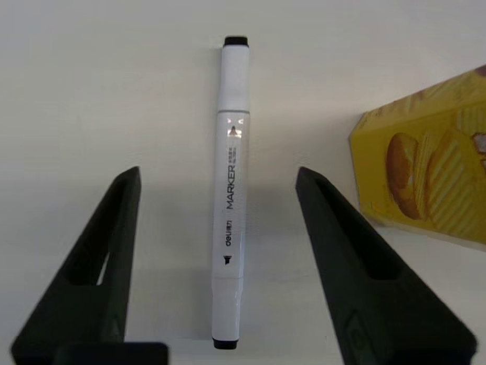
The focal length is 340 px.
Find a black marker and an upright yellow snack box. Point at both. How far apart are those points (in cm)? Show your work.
Black marker: pixel (229, 194), depth ≈ 17.1 cm
Upright yellow snack box: pixel (450, 167), depth ≈ 10.6 cm
Gap across the image ≈ 6.4 cm
Depth gap = 17.1 − 10.6 = 6.5 cm
Distance = √(gap across the image² + depth gap²) = √(6.4² + 6.5²) = 9.1 cm
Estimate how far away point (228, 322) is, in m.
0.18
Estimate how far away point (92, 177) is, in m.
0.18
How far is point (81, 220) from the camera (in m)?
0.18
